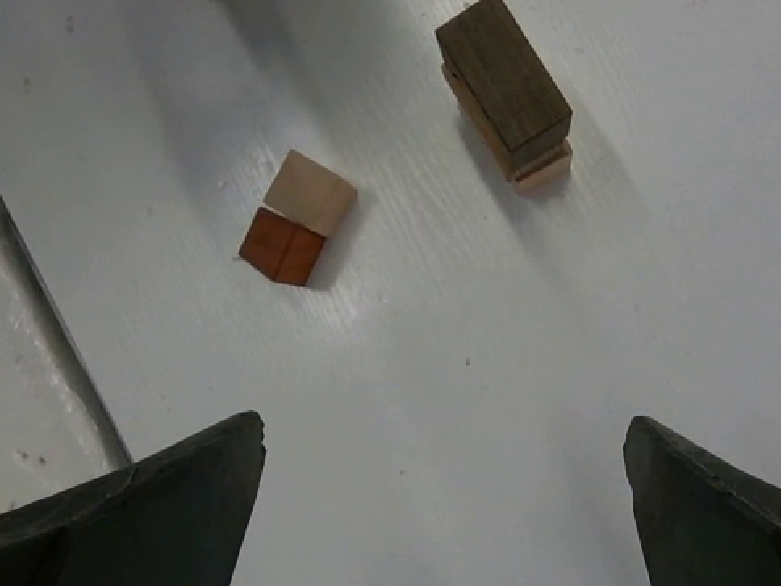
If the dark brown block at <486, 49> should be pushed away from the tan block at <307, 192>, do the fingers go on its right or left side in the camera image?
Left
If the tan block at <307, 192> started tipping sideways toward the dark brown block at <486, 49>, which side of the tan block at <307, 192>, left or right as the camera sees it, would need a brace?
Right
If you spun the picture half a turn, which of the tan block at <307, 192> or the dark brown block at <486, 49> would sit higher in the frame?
The tan block
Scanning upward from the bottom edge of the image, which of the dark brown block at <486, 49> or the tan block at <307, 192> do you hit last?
The dark brown block
